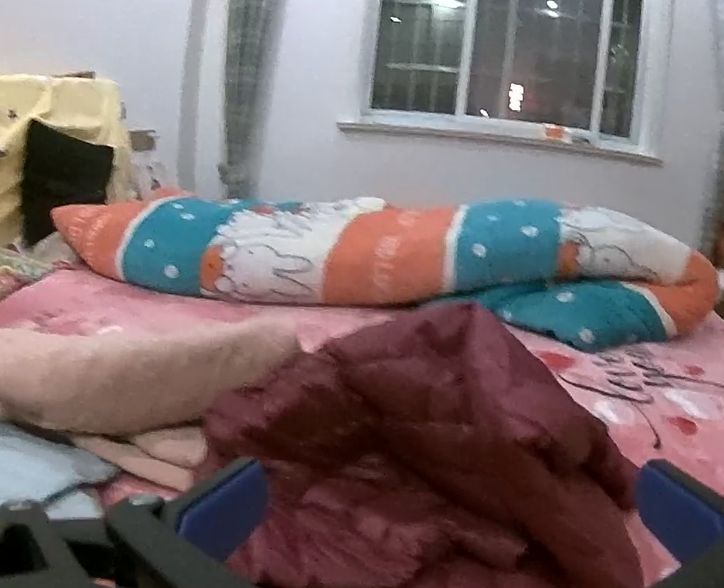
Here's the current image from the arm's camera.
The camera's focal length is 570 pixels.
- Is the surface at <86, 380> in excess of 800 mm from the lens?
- Nope.
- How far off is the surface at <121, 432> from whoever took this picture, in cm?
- 62 cm.
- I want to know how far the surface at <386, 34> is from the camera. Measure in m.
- 2.47 m.
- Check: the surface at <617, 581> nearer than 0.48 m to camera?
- Yep.
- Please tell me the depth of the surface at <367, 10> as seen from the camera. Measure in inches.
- 92 in.
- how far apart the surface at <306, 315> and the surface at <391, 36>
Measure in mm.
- 1889 mm.
